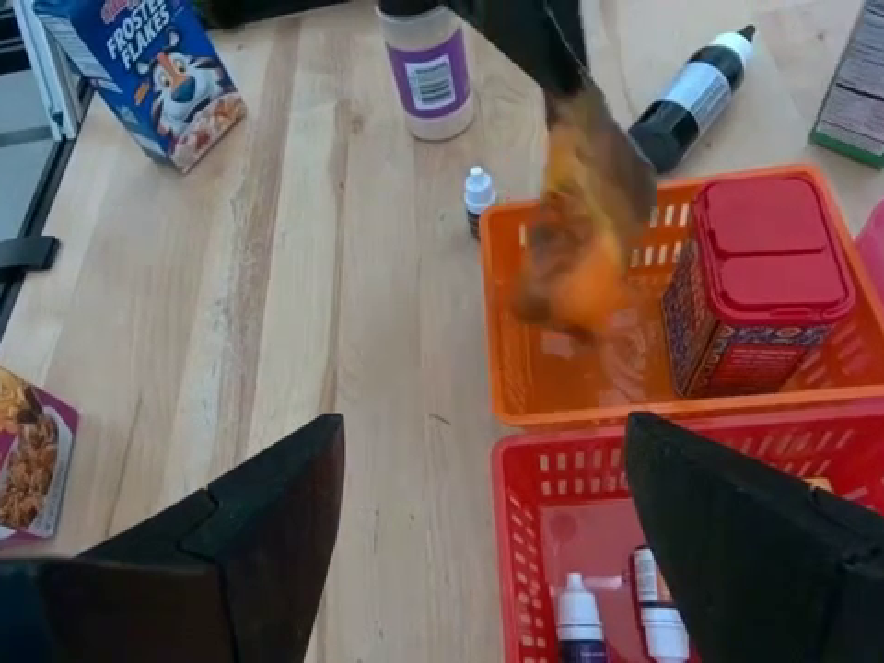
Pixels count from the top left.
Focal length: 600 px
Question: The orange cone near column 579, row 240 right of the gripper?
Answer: yes

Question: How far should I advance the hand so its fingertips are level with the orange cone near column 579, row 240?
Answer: 122 millimeters

